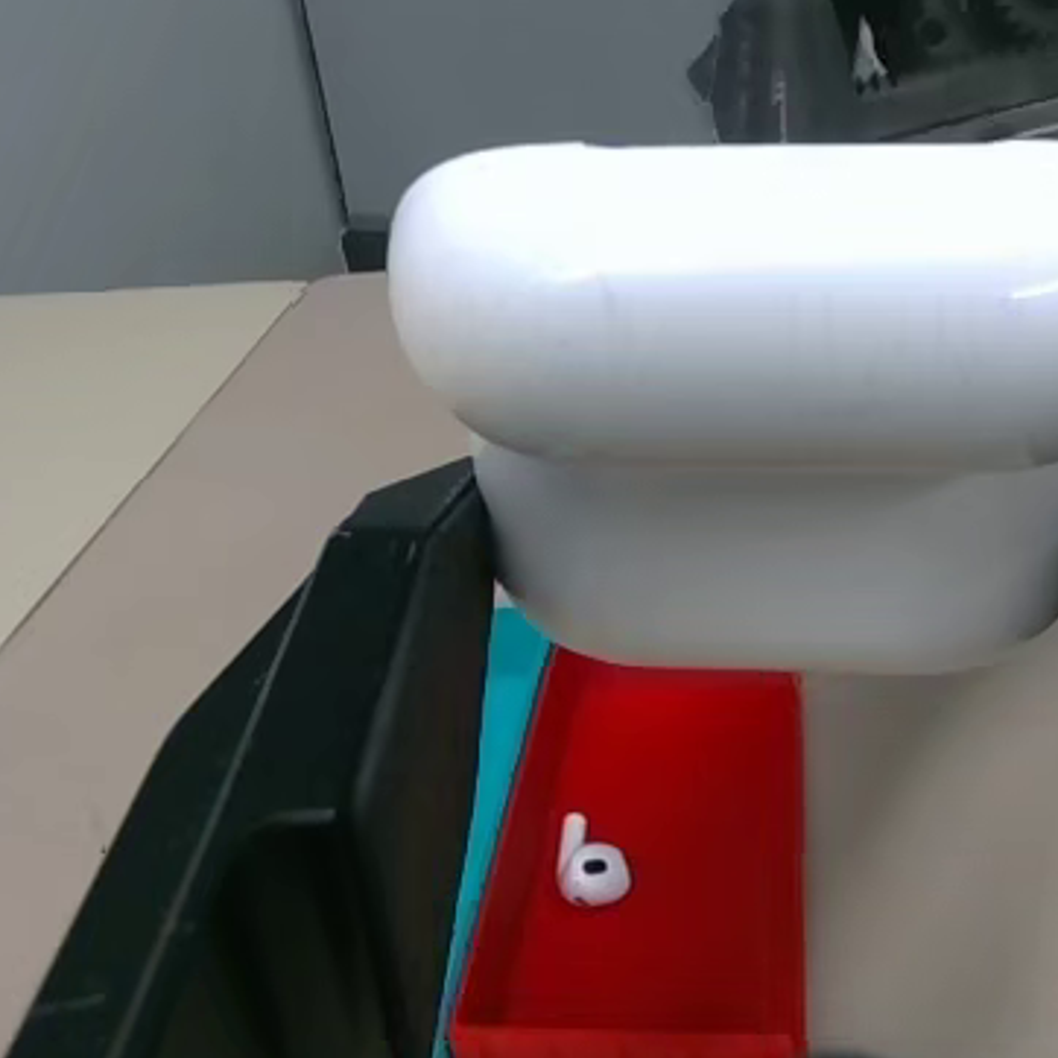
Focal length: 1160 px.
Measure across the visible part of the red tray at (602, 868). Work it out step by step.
True size ≈ 7.6 cm
Opposite edges: (495, 863), (799, 880)
Size in the image = √((799 - 495)² + (880 - 863)²) = 304 px
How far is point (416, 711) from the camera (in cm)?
7.0
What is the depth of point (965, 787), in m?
0.317
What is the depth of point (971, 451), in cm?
7.4
